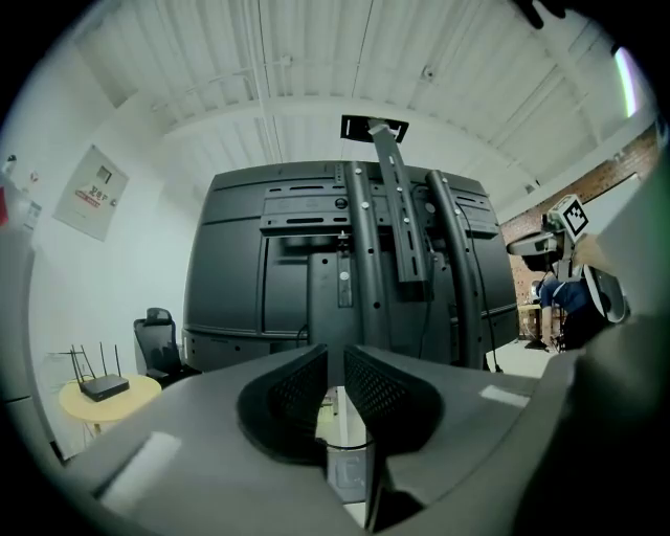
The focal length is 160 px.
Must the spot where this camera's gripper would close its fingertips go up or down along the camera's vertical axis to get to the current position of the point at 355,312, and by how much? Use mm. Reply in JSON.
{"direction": "down", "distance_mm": 43}

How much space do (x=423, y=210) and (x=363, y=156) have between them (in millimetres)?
1885

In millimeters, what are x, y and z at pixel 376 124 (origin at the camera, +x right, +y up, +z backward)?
(141, 477, -415)

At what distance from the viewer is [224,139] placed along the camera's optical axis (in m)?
1.301

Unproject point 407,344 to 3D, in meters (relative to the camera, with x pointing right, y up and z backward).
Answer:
(0.160, -0.169, -0.307)

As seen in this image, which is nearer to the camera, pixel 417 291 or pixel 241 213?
pixel 417 291

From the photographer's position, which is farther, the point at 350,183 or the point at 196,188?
the point at 196,188

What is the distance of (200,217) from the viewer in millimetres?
430

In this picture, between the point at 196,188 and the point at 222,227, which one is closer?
the point at 222,227

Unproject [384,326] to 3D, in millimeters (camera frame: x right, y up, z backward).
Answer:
(80, -93, -237)

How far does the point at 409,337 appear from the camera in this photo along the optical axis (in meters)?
0.312

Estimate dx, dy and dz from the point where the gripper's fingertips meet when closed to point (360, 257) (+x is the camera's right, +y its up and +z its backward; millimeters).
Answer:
(37, 71, -160)

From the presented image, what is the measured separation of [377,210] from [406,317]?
0.806 feet

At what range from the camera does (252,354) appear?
311mm

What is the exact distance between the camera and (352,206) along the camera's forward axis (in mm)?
300

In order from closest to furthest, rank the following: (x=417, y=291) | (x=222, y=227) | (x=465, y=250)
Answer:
1. (x=465, y=250)
2. (x=417, y=291)
3. (x=222, y=227)

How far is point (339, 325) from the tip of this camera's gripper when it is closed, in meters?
0.225

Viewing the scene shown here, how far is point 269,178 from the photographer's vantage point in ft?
1.558

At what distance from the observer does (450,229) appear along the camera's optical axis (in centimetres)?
29.1

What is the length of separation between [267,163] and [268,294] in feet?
6.867

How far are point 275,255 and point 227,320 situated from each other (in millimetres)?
204

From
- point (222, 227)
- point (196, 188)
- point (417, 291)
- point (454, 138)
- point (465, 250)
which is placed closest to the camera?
point (465, 250)

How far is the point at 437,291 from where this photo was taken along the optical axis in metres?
0.343

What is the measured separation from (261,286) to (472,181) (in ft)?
3.112

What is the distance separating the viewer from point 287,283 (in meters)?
0.375

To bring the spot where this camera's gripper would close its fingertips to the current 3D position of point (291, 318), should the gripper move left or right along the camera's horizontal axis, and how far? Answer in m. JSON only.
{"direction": "left", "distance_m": 0.106}

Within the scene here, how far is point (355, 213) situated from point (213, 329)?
0.432 metres
